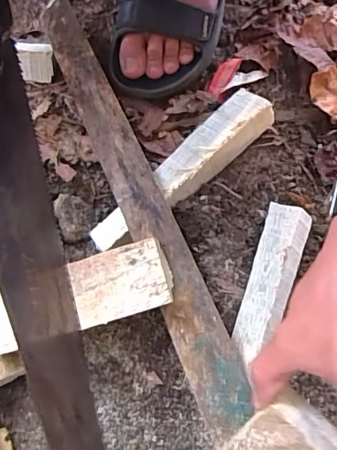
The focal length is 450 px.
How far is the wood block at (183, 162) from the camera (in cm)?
43.1
